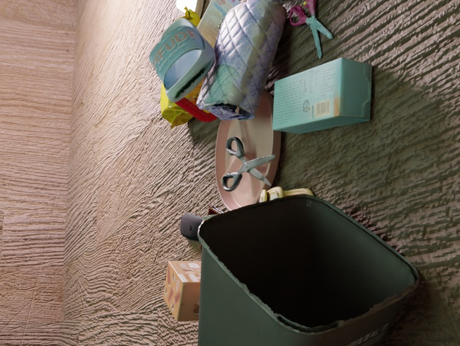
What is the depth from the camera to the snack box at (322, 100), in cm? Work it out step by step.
Edges: (273, 105), (371, 86)
Physical size across the line of sight ≈ 13.7 cm
Size in the image = sqrt((371 - 273)^2 + (105 - 86)^2) = 100 px
Focal length ≈ 570 px
Depth = focal length * physical size / size in the image = 570 * 13.7 / 100 = 78.1 cm
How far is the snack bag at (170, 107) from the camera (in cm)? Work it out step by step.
Edges: (199, 15), (170, 126)
Physical size across the line of sight ≈ 25.4 cm
Size in the image = sqrt((199 - 170)^2 + (126 - 15)^2) = 115 px
Depth = focal length * physical size / size in the image = 570 * 25.4 / 115 = 125.9 cm
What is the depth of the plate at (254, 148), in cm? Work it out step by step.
Edges: (267, 92), (229, 210)
Physical size across the line of sight ≈ 21.4 cm
Size in the image = sqrt((267 - 229)^2 + (210 - 92)^2) = 124 px
Depth = focal length * physical size / size in the image = 570 * 21.4 / 124 = 98.4 cm
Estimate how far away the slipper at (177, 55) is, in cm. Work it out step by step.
Edges: (212, 48), (166, 94)
Physical size across the line of sight ≈ 11.4 cm
Size in the image = sqrt((212 - 166)^2 + (94 - 48)^2) = 65 px
Depth = focal length * physical size / size in the image = 570 * 11.4 / 65 = 100.0 cm
